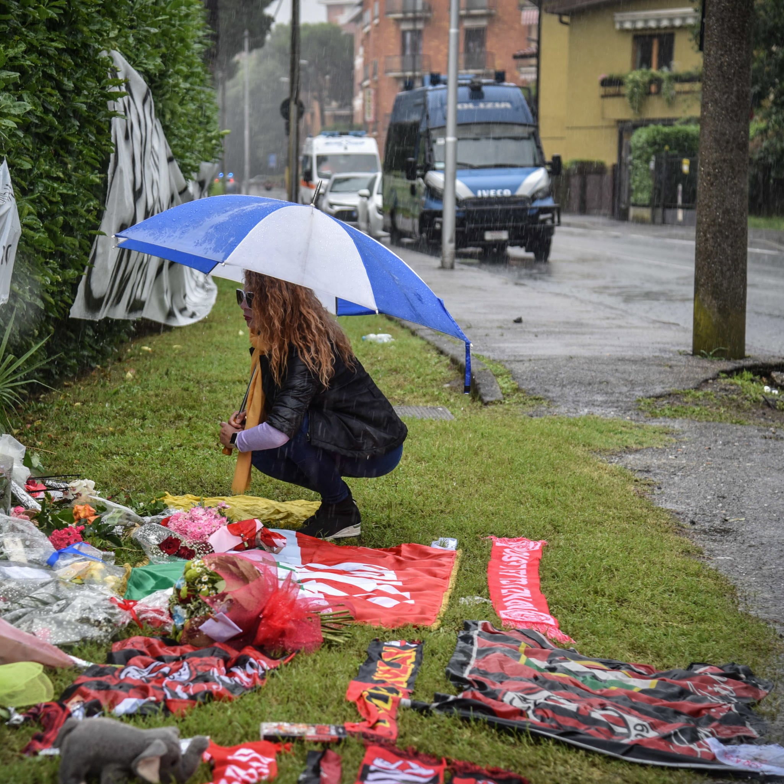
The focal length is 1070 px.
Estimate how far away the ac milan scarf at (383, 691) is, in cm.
339.6
